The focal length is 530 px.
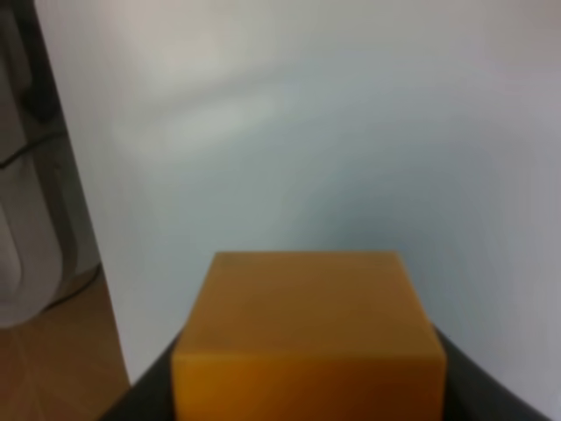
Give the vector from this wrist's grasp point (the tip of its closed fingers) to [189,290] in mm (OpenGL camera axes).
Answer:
(-54, -12, -172)

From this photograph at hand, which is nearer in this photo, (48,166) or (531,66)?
(531,66)

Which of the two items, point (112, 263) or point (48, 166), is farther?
point (48, 166)

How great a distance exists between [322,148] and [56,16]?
148mm

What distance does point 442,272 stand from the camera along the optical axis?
11.09 inches

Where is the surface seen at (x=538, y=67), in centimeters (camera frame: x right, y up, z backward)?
(13.0, 7.3, -26.8)

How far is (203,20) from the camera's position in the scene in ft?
0.88

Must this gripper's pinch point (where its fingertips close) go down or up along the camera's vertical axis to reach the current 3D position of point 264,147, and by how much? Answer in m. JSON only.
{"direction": "up", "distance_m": 0.065}

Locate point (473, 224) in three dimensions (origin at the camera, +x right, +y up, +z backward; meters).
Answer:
(0.101, -0.006, -0.277)

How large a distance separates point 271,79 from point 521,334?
0.20m

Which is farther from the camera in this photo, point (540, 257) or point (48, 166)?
point (48, 166)

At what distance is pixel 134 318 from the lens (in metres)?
0.29

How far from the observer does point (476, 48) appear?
0.880ft

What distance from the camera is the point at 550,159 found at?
27.0 cm

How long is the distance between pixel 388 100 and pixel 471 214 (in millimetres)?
73

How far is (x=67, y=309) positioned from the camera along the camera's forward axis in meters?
0.96

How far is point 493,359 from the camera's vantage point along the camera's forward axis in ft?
0.96

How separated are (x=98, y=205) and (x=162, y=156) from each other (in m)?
0.04

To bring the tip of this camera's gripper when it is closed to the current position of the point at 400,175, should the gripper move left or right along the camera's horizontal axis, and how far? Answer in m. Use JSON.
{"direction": "right", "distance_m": 0.058}

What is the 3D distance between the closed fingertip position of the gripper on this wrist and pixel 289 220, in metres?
0.16

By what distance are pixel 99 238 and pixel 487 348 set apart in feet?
0.72

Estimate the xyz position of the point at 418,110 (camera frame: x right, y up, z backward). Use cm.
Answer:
(7.1, 5.3, -27.0)

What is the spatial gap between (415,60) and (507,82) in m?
0.05

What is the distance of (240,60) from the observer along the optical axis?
0.896 ft

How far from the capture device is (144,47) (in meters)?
0.27
